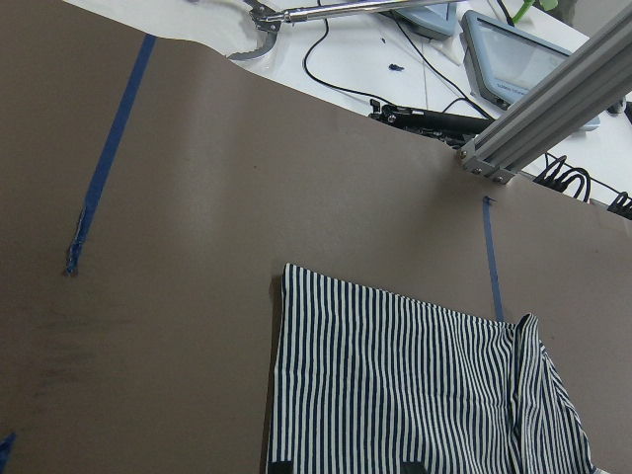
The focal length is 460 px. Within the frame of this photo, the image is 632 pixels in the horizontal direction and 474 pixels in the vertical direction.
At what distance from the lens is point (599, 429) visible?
18.33 inches

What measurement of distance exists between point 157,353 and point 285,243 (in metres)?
0.142

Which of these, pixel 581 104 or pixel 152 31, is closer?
pixel 581 104

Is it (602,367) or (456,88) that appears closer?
(602,367)

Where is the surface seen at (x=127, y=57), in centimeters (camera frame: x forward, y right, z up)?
(42.1, -17.3, 16.7)

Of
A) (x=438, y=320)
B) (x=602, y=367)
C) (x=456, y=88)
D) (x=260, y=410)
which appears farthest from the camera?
(x=456, y=88)

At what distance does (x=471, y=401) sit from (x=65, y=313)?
1.117 feet

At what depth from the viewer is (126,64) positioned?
16.45 inches

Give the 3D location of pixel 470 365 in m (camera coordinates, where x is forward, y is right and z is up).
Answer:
(0.431, 0.145, -0.119)

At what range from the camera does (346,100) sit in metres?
0.684

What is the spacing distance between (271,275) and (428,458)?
0.197 m

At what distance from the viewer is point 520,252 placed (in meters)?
0.533

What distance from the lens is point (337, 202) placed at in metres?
0.452

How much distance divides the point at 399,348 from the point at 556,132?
0.928 feet

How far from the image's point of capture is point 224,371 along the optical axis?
33.9cm

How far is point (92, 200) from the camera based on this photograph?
0.352 metres

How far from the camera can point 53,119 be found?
0.367 metres

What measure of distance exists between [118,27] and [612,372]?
62.8 cm

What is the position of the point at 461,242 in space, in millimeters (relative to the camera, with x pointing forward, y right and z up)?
(500, 158, -3)

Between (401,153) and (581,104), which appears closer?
(581,104)

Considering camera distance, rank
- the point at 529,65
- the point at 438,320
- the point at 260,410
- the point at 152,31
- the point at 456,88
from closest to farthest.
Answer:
the point at 260,410 → the point at 438,320 → the point at 152,31 → the point at 456,88 → the point at 529,65

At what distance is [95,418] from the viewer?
292 millimetres

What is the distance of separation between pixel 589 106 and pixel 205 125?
0.368 meters
